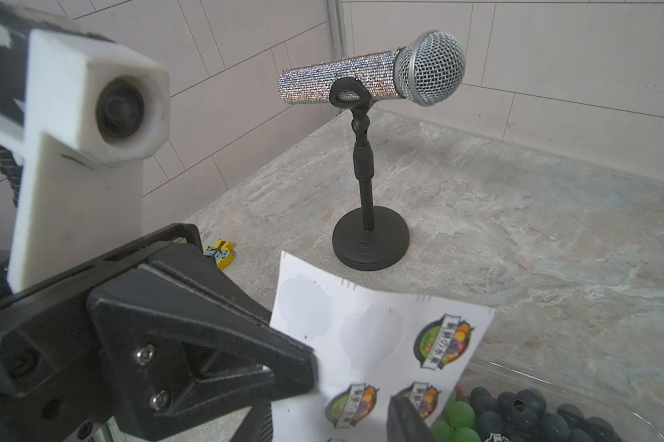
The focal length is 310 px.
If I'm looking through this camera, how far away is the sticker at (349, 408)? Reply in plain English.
Close to 11.3 centimetres.
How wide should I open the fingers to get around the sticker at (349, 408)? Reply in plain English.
Looks like 1.3 centimetres.
